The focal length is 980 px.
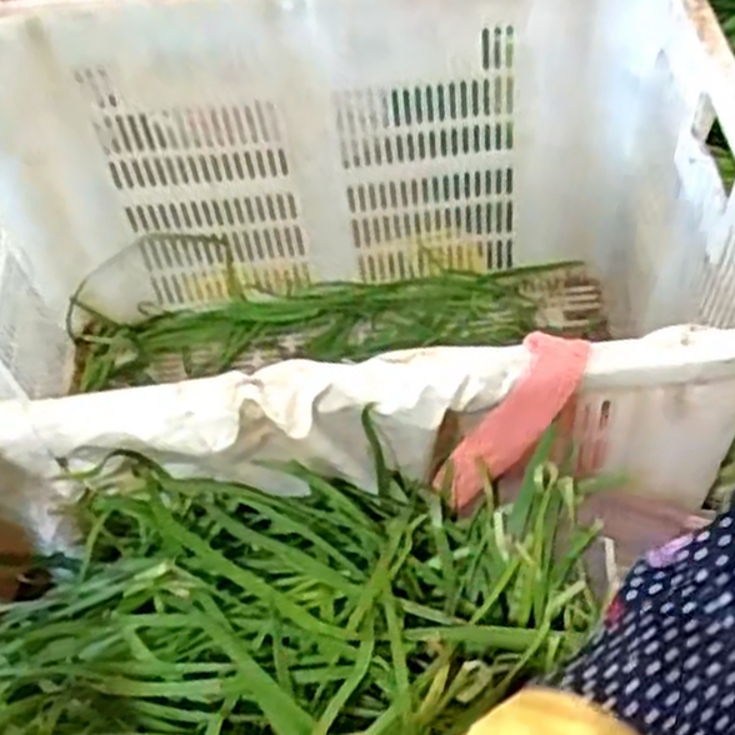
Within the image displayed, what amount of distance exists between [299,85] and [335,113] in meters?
0.05

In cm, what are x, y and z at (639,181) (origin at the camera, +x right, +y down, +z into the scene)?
(27.8, -18.8, 100.0)

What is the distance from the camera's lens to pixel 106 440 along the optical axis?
578 millimetres

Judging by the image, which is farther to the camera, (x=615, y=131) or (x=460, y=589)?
(x=615, y=131)

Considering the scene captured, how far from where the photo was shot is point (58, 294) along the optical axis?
3.454 feet

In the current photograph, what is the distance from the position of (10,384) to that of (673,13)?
0.67 meters

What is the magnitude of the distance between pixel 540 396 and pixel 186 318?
608mm

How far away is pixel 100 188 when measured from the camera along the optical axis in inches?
39.34

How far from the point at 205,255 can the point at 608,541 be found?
25.27 inches

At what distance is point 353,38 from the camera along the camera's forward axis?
894 millimetres

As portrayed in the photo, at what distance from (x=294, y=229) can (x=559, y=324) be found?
306 millimetres

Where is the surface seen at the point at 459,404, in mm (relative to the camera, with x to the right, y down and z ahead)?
(54, 22, 572)

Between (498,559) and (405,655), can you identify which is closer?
(405,655)

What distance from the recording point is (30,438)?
1.885 ft

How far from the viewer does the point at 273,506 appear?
0.62 m

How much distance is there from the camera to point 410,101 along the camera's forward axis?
95.0cm

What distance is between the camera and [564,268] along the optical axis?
1093 mm

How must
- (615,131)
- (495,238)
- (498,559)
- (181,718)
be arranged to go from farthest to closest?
(495,238), (615,131), (498,559), (181,718)

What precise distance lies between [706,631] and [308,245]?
2.676 feet

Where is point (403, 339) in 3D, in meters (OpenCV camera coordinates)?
(0.040, -0.029, 1.070)

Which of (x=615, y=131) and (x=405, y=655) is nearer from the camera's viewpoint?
(x=405, y=655)

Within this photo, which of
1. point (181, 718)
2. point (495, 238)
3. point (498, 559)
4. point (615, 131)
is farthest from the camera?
point (495, 238)

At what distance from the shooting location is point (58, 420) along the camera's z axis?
0.57 meters
